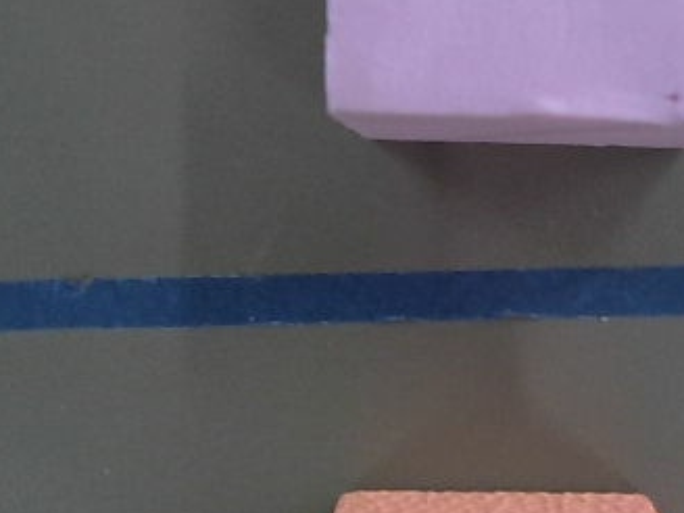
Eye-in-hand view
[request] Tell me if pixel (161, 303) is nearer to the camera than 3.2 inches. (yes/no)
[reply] No
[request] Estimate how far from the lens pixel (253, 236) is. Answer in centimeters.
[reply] Maybe 19.3 centimeters.
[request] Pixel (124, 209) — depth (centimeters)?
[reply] Maybe 19.5 centimeters.
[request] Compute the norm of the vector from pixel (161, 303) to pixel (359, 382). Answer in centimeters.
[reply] Close to 4.2 centimeters.
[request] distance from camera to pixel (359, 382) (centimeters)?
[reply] 19.2 centimeters from the camera.
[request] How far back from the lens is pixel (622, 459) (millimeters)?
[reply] 187 millimeters, roughly.
